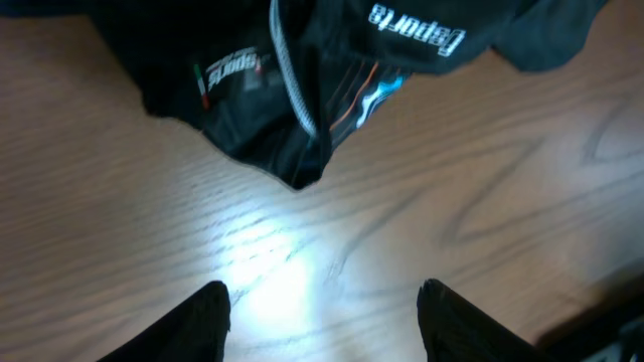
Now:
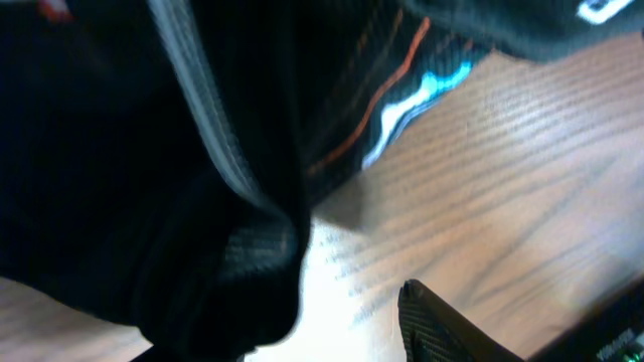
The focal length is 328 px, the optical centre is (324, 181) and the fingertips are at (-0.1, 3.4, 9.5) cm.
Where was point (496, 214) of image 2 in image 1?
[455, 169]
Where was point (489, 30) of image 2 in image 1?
[401, 62]
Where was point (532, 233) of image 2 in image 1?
[493, 188]
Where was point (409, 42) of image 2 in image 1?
[369, 71]
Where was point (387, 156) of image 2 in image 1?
[369, 122]
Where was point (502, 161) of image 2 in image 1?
[446, 133]
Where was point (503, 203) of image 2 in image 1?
[458, 162]
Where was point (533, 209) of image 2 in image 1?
[486, 169]
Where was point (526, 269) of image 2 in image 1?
[500, 219]
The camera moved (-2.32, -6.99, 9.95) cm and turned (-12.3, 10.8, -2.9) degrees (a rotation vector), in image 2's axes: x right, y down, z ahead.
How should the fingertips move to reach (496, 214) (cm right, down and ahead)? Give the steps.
Match in image 1: (455, 169)
Lens distortion: small
Without the rotation = (455, 169) rotated by (12.3, -10.8, 2.9) degrees = (392, 104)
Parallax in y = 104 - 214 = -110 px
Pixels from centre = 104 - 181 = -77 px
Depth = (focal length * move down - pixels from centre * move ahead) / parallax = (328 * (-6.99) - (-77) * 9.95) / (-110) = (-2292.72 - (-766.15)) / (-110) = -1526.57 / (-110) = 13.9 cm
Right of the camera = (x - centre x) * depth / focal length = (496 - 324) * 13.9 / 328 = 7.3 cm
Down from the camera = (y - centre y) * depth / focal length = (214 - 181) * 13.9 / 328 = 1.4 cm
From the fingertips = (right, down, depth) - fingertips = (7.3, 1.4, 13.9) - (-0.1, 3.4, 9.5) = (7.4, -2.0, 4.4) cm
Is that point where the fingertips would close? no
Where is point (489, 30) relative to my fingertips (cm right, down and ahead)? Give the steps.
Match in image 1: (401, 62)
Lens distortion: small
Without the rotation = (401, 62) rotated by (12.3, -10.8, 2.9) degrees = (351, -18)
Parallax in x = 351 - 489 = -138 px
Pixels from centre = 351 - 324 = 27 px
Depth = (focal length * move right - pixels from centre * move ahead) / parallax = (328 * (-2.32) - 27 * 9.95) / (-138) = (-760.96 - 268.65) / (-138) = -1029.61 / (-138) = 7.5 cm
Right of the camera = (x - centre x) * depth / focal length = (489 - 324) * 7.5 / 328 = 3.8 cm
Down from the camera = (y - centre y) * depth / focal length = (30 - 181) * 7.5 / 328 = -3.5 cm
From the fingertips = (right, down, depth) - fingertips = (3.8, -3.5, 7.5) - (-0.1, 3.4, 9.5) = (3.9, -6.9, -2.0) cm
Is that point where the fingertips would close? no
